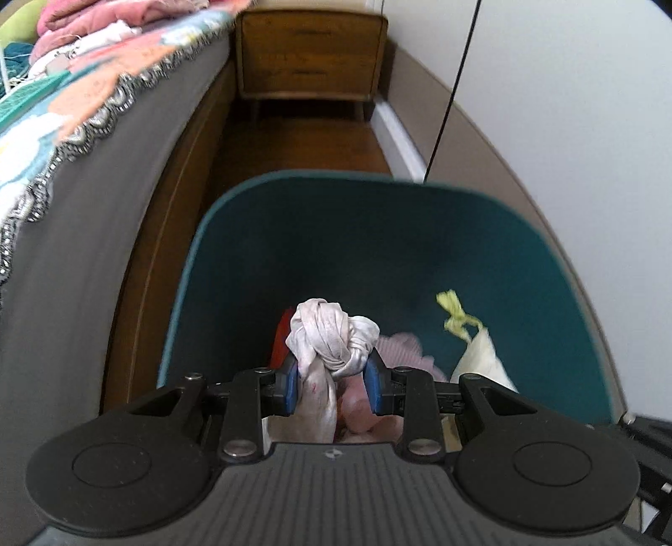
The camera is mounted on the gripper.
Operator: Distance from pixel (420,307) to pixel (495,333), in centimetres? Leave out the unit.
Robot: 8.5
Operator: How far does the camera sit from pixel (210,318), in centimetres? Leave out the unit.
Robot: 16.2
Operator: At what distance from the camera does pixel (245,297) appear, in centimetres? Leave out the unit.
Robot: 21.1
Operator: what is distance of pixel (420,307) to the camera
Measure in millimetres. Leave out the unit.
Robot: 302
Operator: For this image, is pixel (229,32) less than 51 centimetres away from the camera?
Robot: no
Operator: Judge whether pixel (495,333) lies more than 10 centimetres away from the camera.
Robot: yes
